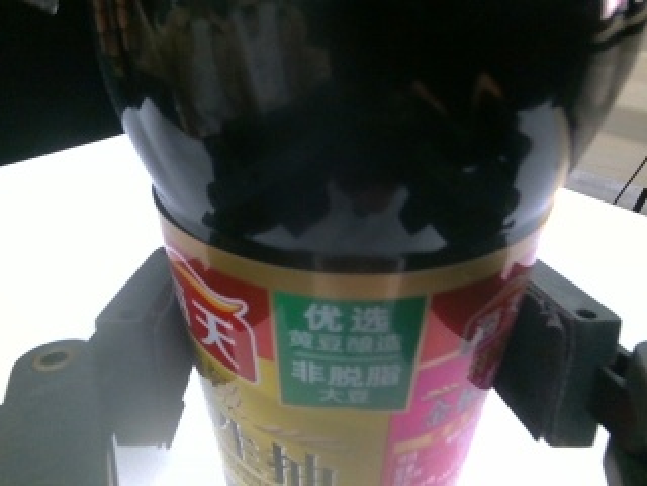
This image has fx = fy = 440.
Prompt: depth of the point at [621, 177]
[a] 1219mm
[b] 2380mm
[c] 4649mm
Response: a

Prompt: In terms of depth, which comes first from the camera: the point at [522, 347] or the point at [375, 193]?
[a] the point at [375, 193]
[b] the point at [522, 347]
Response: a

Prompt: How far off is the point at [57, 314] from whoever took this picture?
[a] 226mm
[b] 466mm
Response: a

